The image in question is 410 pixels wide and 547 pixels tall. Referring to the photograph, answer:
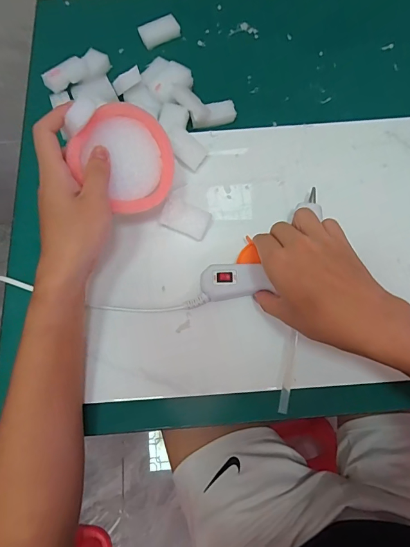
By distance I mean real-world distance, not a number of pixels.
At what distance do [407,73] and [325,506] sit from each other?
0.571 metres

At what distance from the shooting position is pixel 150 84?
0.450 m

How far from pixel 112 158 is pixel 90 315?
152 mm

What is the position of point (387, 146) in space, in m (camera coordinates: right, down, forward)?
(0.215, -0.150, 0.430)

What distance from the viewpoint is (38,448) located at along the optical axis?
11.11 inches

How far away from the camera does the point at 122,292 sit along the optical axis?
0.371m

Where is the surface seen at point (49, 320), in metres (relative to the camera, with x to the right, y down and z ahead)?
(-0.124, 0.037, 0.290)

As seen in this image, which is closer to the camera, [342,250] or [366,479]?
[342,250]

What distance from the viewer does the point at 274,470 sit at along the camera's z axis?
19.75 inches

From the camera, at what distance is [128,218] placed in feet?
1.294

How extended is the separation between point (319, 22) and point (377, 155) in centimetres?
24.3

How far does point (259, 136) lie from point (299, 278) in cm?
23.1

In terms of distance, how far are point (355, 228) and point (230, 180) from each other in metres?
0.147

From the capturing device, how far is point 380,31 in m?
0.511

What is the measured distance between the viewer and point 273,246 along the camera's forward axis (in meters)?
0.307

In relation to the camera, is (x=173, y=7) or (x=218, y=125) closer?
(x=218, y=125)

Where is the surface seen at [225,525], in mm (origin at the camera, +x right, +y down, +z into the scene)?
(26, 315, 457)

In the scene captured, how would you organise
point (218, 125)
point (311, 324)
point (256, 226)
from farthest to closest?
point (218, 125), point (256, 226), point (311, 324)

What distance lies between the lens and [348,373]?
1.149 feet

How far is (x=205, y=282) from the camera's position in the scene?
0.357m

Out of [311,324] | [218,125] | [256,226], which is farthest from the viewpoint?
[218,125]

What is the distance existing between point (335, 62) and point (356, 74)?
0.032m

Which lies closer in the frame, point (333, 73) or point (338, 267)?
point (338, 267)
